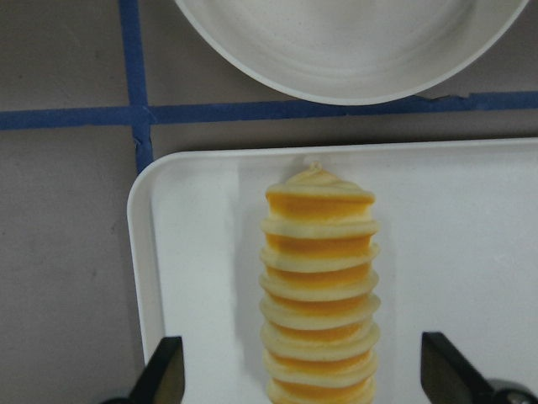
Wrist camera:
- What depth would a depth sensor at the camera report for the plate seen at <342, 52>, in mm?
= 208
- I need to point straight at the plate seen at <342, 52>. How much left/right, how much up/down, in mm? Count right and up as positive.
= (26, 134)
